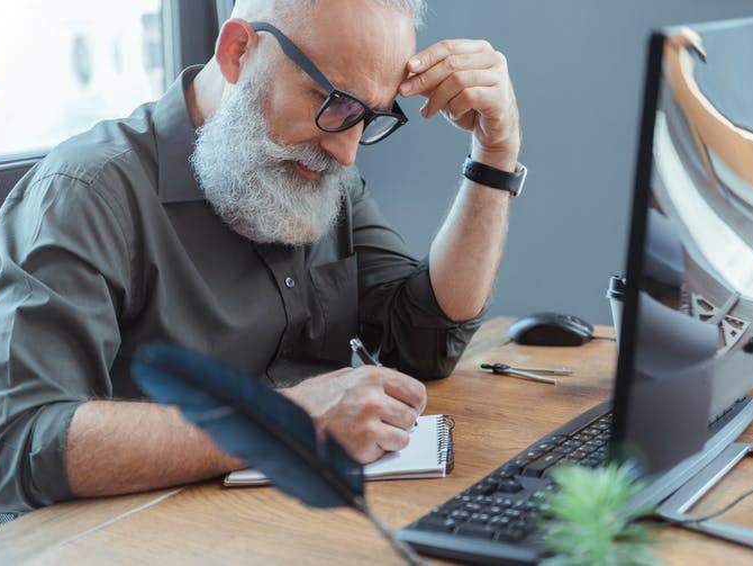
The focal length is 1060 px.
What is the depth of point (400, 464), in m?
1.22
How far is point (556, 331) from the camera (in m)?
1.84
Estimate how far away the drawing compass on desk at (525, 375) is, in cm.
166.8
